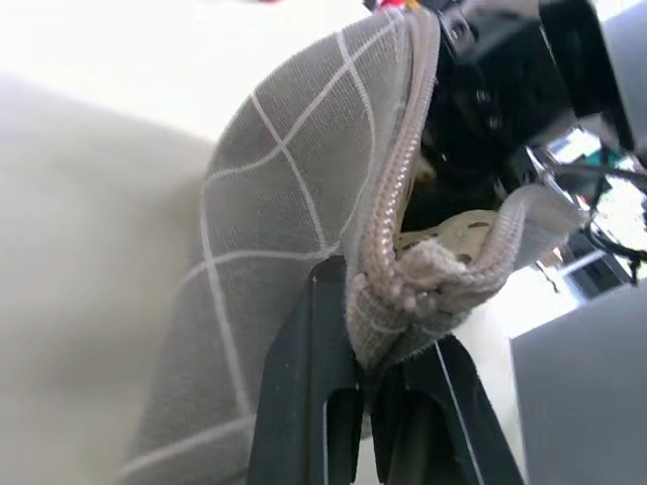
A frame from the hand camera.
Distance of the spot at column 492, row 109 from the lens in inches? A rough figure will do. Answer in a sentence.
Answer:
Measured from the camera, the spot at column 492, row 109 is 6 inches away.
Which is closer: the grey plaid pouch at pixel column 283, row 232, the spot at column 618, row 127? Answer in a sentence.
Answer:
The nearer to the camera, of the grey plaid pouch at pixel column 283, row 232 and the spot at column 618, row 127, is the grey plaid pouch at pixel column 283, row 232.
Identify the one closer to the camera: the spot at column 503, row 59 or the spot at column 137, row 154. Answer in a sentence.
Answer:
Between the spot at column 503, row 59 and the spot at column 137, row 154, the one that comes first in depth is the spot at column 503, row 59.
